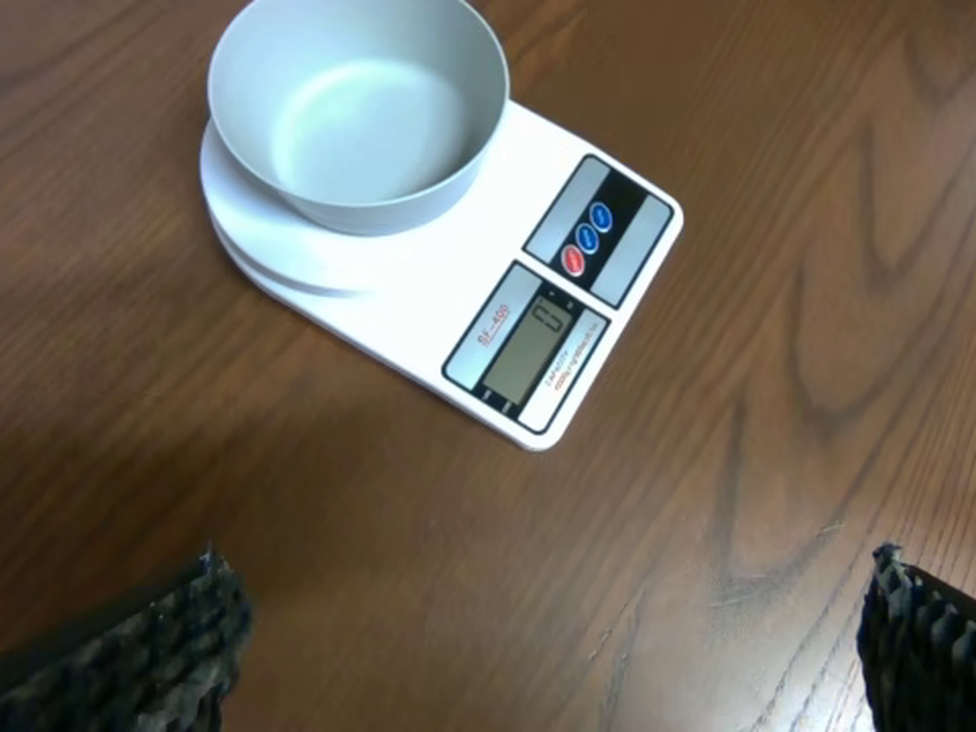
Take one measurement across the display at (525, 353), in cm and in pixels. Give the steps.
True size ≈ 5.1 cm
Edges: (500, 393), (556, 306)
Size in pixels = √((556 - 500)² + (393 - 306)²) = 103 px
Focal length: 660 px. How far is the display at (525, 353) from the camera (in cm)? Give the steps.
Distance from the camera = focal length · true size / size in pixels = 660 · 5.1 / 103 = 32.7 cm
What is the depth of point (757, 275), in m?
0.358
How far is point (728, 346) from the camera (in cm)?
34.3
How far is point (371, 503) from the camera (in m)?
0.298
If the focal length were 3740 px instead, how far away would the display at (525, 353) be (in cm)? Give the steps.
Distance from the camera = focal length · true size / size in pixels = 3740 · 5.1 / 103 = 185.2 cm
